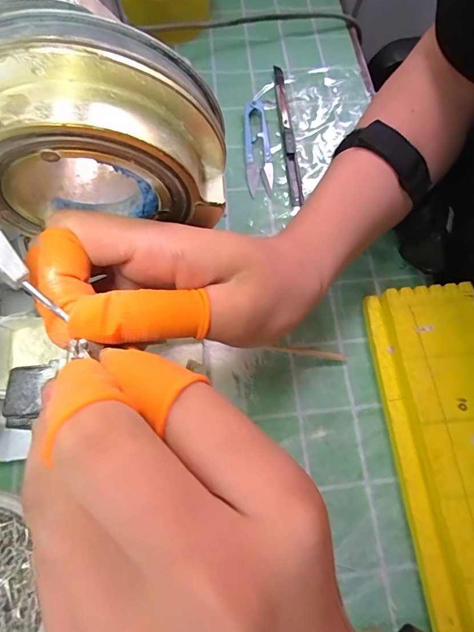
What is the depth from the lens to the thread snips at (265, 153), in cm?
37.7
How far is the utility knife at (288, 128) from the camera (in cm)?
38.9
